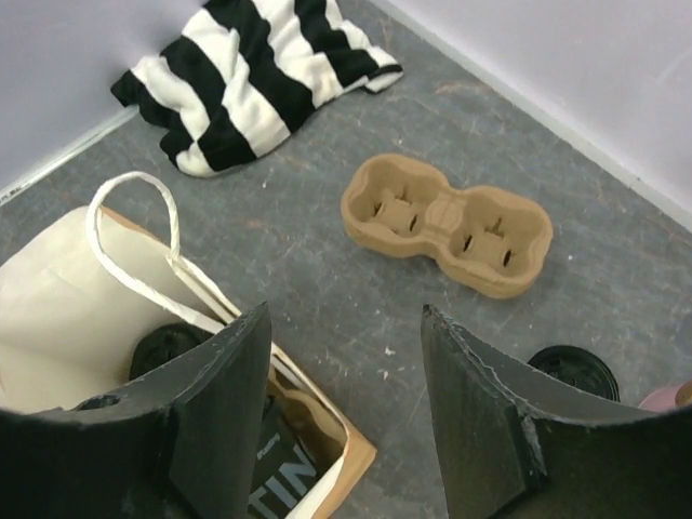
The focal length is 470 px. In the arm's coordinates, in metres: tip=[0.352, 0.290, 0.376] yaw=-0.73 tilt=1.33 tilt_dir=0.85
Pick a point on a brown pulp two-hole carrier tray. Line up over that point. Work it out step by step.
Brown pulp two-hole carrier tray: pixel (478, 227)
Spot straight below the gripper: (372, 430)
Offset right in the picture ≈ 0.122 m
Offset up in the picture ≈ 0.206 m
Picture right, in the arm's axes = (cos(yaw), sin(yaw)) = (cos(-0.73), sin(-0.73)) = (0.745, -0.667)
Picture up, in the arm's axes = (-sin(yaw), cos(yaw)) = (0.667, 0.745)
Move = offset right × picture right + offset up × picture up = 0.122 × (0.745, -0.667) + 0.206 × (0.667, 0.745) = (0.228, 0.072) m
Target = tip + move = (0.352, 0.290) + (0.228, 0.072) = (0.580, 0.362) m
Distance to move = √(0.228² + 0.072²) = 0.239 m
Lined up before moving (within 0.02 m)? 0.239 ≥ 0.02, so no
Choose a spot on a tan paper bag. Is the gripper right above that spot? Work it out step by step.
Tan paper bag: pixel (54, 321)
Spot straight below the gripper: (372, 430)
Offset right in the picture ≈ -0.210 m
Offset up in the picture ≈ 0.050 m
Picture right, in the arm's axes = (cos(yaw), sin(yaw)) = (cos(-0.73), sin(-0.73)) = (0.745, -0.667)
Picture up, in the arm's axes = (-sin(yaw), cos(yaw)) = (0.667, 0.745)
Move = offset right × picture right + offset up × picture up = -0.210 × (0.745, -0.667) + 0.050 × (0.667, 0.745) = (-0.123, 0.177) m
Target = tip + move = (0.352, 0.290) + (-0.123, 0.177) = (0.229, 0.467) m
Distance to move = √((-0.123)² + 0.177²) = 0.216 m
Lined up (within 0.02 m)? 0.216 ≥ 0.02, so no
